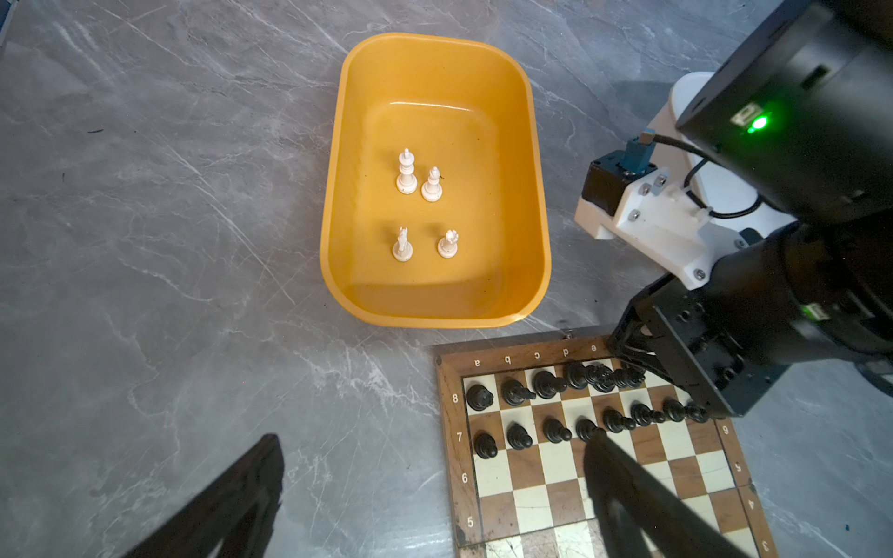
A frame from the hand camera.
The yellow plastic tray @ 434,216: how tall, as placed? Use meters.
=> 0.064m
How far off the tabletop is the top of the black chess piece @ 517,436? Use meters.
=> 0.037m
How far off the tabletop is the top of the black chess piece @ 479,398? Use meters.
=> 0.041m
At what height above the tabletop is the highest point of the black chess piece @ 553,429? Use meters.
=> 0.037m
